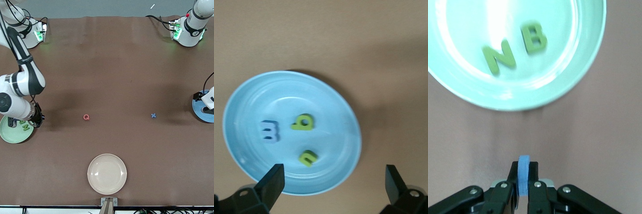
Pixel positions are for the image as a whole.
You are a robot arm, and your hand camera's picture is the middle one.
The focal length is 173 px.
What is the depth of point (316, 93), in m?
0.242
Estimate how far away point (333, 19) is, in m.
0.215
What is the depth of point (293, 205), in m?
0.323
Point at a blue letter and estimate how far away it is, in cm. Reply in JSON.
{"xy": [269, 130], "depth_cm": 26.3}
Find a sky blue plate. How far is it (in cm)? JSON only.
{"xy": [336, 147], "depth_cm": 26.8}
